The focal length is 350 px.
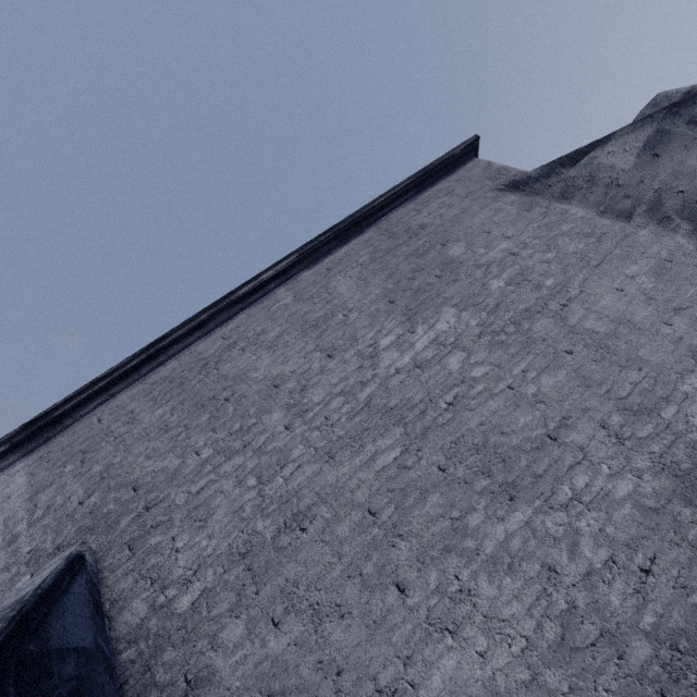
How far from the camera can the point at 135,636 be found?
257 centimetres

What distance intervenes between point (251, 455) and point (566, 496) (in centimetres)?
260

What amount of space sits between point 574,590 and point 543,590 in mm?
179

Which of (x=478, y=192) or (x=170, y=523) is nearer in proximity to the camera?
(x=170, y=523)

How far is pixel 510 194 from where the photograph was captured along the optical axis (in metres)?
4.83

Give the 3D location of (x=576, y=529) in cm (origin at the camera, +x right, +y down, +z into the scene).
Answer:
(156, 124, 238)

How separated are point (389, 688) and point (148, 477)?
8.64ft

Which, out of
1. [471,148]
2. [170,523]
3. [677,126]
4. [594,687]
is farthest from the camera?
[471,148]

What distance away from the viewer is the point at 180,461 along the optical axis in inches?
133

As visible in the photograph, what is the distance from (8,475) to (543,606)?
5.14m

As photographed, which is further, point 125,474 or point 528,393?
point 125,474

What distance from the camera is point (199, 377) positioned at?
401 centimetres

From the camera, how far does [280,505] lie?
9.57 ft

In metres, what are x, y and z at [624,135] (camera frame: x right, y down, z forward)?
(3.20, -2.47, 4.04)

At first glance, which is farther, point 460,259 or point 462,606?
point 460,259

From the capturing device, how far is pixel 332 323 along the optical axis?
406 cm

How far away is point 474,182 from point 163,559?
19.3ft

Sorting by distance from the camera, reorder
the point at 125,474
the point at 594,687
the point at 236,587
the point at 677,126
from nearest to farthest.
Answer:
the point at 594,687 → the point at 236,587 → the point at 125,474 → the point at 677,126

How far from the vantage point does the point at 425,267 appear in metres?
4.31

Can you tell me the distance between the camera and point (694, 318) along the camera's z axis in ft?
10.3

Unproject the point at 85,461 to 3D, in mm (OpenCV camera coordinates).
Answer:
(-2746, 1177, 3639)

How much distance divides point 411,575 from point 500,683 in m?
0.70

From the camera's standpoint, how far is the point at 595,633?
2.06 meters
